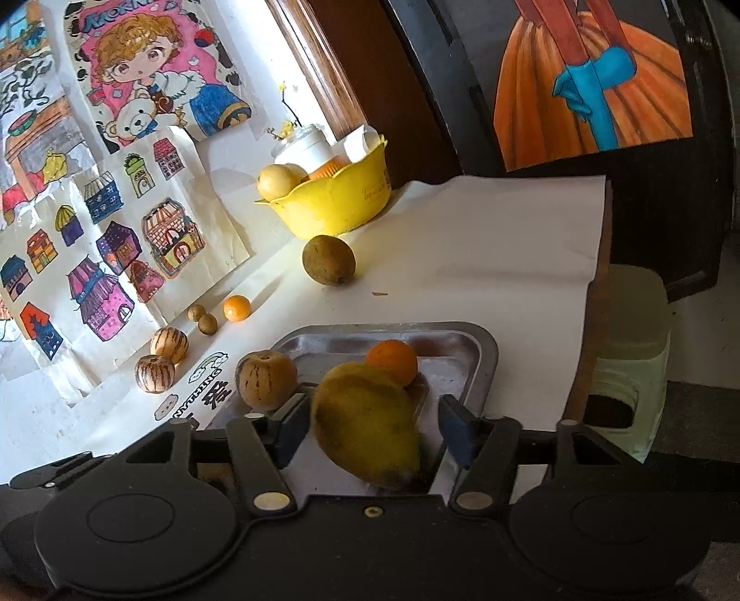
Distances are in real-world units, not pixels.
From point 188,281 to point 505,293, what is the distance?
41.8 cm

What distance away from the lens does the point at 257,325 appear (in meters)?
0.377

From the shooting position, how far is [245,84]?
46.0 centimetres

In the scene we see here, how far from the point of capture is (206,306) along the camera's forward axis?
47.3cm

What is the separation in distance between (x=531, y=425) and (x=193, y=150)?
21.03 inches

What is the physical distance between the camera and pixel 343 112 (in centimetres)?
48.8

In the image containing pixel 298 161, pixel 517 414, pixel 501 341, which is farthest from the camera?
pixel 298 161

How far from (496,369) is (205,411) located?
0.830ft

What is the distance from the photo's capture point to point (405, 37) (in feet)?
1.698

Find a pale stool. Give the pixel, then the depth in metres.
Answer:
(629, 361), 0.433 metres

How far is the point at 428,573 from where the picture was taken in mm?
39

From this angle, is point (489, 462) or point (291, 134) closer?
point (489, 462)

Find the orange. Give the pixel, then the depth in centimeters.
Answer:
(393, 361), 20.3 centimeters

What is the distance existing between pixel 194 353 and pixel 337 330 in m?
0.236

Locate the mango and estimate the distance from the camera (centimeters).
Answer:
(365, 425), 12.8 centimeters

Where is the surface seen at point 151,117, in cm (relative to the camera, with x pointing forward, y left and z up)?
(36.3, 32.6, 29.5)

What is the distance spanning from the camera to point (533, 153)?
64.1 centimetres

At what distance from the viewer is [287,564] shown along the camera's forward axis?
0.040m

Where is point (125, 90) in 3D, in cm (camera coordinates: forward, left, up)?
(31.8, 36.1, 33.2)

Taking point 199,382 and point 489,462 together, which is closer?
point 489,462
